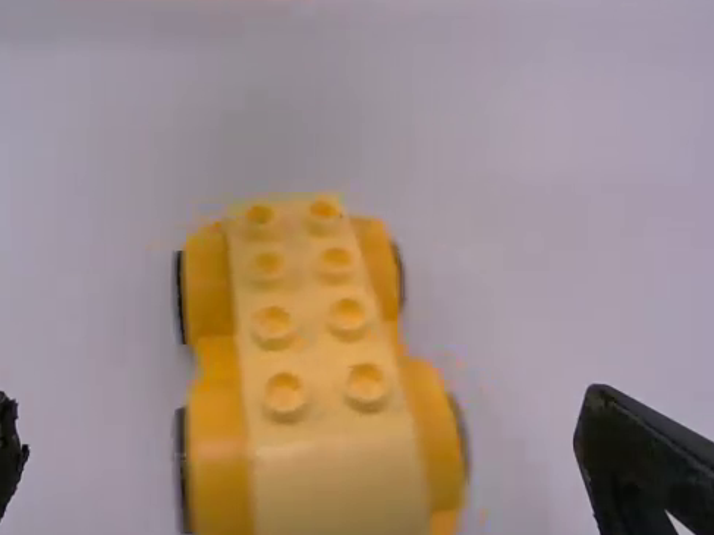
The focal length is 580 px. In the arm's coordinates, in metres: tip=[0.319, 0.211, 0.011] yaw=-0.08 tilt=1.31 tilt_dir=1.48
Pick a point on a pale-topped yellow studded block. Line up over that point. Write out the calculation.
Pale-topped yellow studded block: pixel (339, 488)
Going straight down, the gripper lands at: (292, 473)
Offset right in the picture ≈ 0.009 m
Offset up in the picture ≈ -0.001 m
Picture right, in the arm's axes = (cos(yaw), sin(yaw)) = (cos(-0.08), sin(-0.08)) = (0.997, -0.080)
Picture up, in the arm's axes = (-sin(yaw), cos(yaw)) = (0.080, 0.997)
Move = offset right × picture right + offset up × picture up = 0.009 × (0.997, -0.080) + (-0.001) × (0.080, 0.997) = (0.009, -0.002) m
Target = tip + move = (0.319, 0.211) + (0.009, -0.002) = (0.328, 0.209) m
Length of the move = √(0.009² + (-0.002)²) = 0.009 m
Lined up before moving (within 0.02 m)? 0.009 < 0.02, so yes
